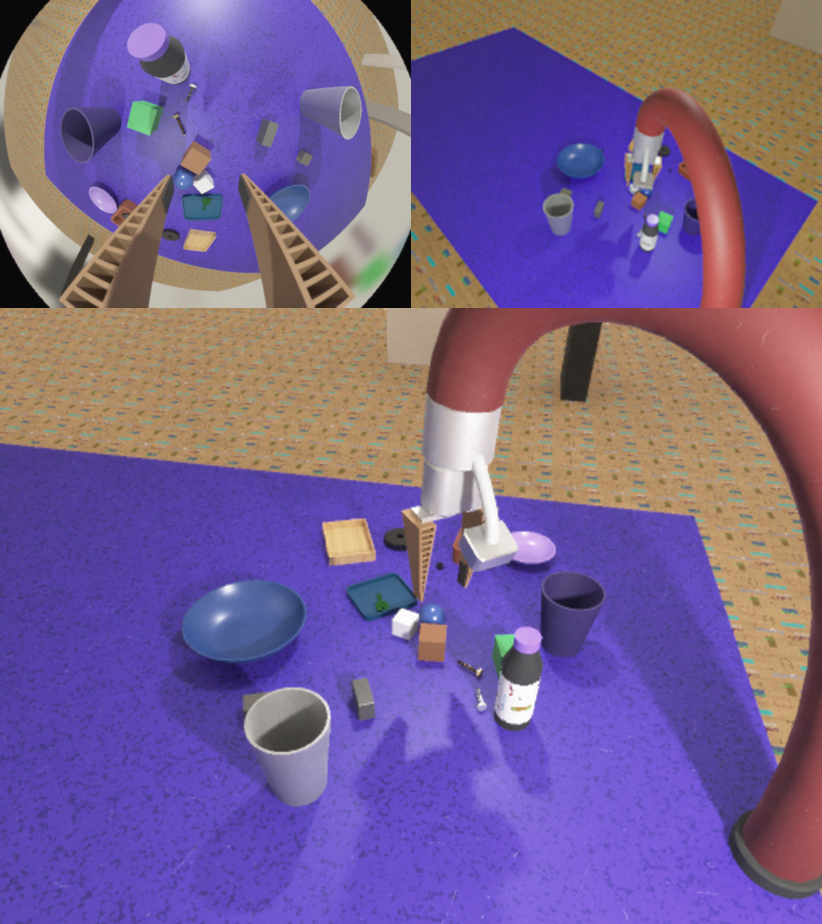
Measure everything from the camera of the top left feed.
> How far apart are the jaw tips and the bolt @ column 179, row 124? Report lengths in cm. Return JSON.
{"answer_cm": 13.9}
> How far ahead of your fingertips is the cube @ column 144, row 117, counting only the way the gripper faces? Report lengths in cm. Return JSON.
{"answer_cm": 9.2}
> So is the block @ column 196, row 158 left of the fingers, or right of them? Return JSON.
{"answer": "left"}
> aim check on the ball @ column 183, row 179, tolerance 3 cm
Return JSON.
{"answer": false}
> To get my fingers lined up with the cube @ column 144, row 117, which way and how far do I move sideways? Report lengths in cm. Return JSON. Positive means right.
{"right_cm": -9.0}
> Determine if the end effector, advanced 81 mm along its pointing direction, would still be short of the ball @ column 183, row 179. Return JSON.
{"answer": true}
